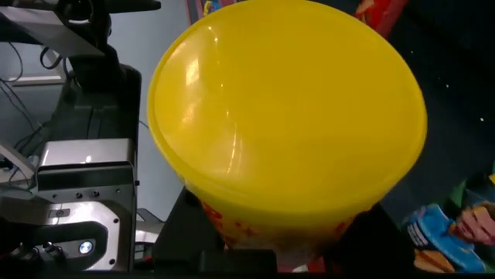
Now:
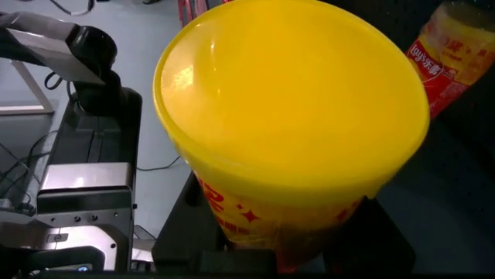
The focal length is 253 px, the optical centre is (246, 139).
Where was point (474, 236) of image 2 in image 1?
[435, 105]
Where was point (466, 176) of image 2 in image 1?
[433, 65]
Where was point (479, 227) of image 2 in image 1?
[441, 100]
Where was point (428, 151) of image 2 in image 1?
[405, 54]
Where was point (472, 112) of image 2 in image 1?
[438, 13]
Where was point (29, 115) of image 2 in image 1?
[45, 86]
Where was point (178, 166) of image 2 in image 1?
hidden
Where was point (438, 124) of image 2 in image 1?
[413, 30]
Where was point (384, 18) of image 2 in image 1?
out of view
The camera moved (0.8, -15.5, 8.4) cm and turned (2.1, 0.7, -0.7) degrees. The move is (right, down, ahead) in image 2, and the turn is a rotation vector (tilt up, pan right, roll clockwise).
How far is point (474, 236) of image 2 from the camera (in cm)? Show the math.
In image 1: (435, 105)
Lens distortion: small
Without the rotation = (435, 105) rotated by (-2.1, -0.7, 0.7) degrees = (430, 117)
Disparity in y = 117 - 236 = -119 px
Pixels from centre = 117 - 139 = -22 px
Depth = (focal length · move down - pixels from centre · move ahead) / disparity = (253 · (-15.5) - (-22) · 8.4) / (-119) = (-3921.5 - (-184.8)) / (-119) = -3736.7 / (-119) = 31.4 cm
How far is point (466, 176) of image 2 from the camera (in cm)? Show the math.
In image 1: (433, 65)
Lens distortion: small
Without the rotation = (433, 65) rotated by (-2.1, -0.7, 0.7) degrees = (427, 78)
Disparity in y = 78 - 176 = -98 px
Pixels from centre = 78 - 139 = -61 px
Depth = (focal length · move down - pixels from centre · move ahead) / disparity = (253 · (-15.5) - (-61) · 8.4) / (-98) = (-3921.5 - (-512.4)) / (-98) = -3409.1 / (-98) = 34.8 cm
